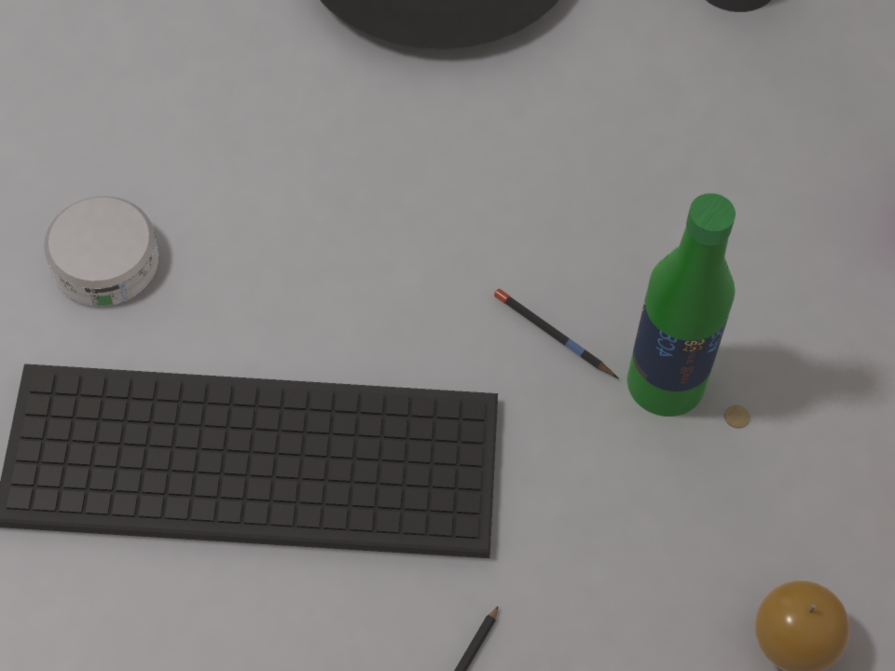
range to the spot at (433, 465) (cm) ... 130
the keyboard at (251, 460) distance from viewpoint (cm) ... 129
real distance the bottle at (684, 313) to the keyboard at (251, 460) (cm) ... 33
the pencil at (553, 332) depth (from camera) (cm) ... 136
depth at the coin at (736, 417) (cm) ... 134
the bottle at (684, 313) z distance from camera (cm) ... 121
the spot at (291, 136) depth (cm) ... 146
